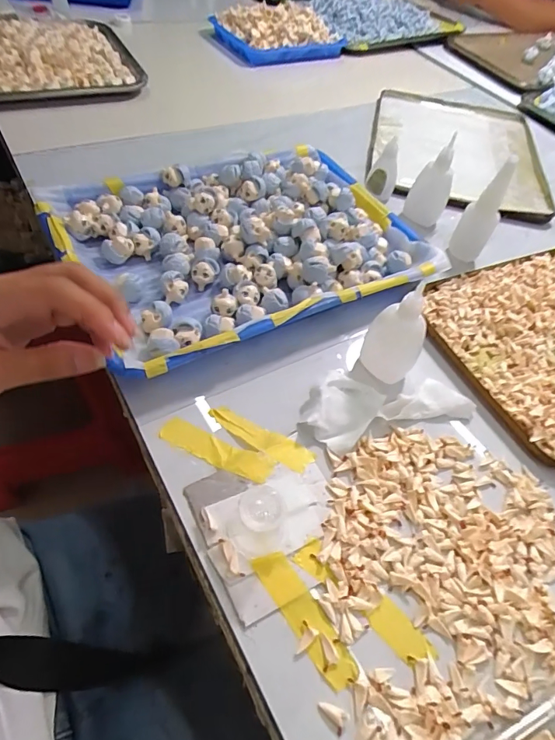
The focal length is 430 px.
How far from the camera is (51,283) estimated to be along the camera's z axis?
22.6 cm

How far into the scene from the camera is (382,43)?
0.849 meters

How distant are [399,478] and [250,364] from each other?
0.474 feet

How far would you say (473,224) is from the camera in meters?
0.445

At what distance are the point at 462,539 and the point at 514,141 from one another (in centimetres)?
62.8

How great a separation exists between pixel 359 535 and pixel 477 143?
1.980 feet

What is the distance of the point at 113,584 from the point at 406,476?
0.901 ft

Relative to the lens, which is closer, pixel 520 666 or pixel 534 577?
pixel 520 666

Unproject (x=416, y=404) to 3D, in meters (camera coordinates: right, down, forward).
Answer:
(0.109, 0.027, 0.340)

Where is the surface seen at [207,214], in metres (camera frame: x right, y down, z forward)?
(-0.070, -0.158, 0.439)

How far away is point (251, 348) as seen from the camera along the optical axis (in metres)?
0.356

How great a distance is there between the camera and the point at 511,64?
0.909m

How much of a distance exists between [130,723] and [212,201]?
453mm

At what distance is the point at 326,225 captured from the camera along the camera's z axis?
415mm

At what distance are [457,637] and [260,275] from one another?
11.81 inches

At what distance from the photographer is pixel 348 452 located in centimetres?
31.7

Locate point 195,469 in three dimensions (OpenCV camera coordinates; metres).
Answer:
(-0.057, 0.069, 0.301)

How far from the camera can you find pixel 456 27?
3.030 feet

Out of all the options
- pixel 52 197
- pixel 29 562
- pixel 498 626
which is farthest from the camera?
pixel 52 197

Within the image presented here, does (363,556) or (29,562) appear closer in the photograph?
(363,556)

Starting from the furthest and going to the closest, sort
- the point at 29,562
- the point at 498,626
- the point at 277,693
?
the point at 29,562
the point at 498,626
the point at 277,693

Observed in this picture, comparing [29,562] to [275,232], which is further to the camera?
[275,232]

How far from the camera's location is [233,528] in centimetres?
27.5
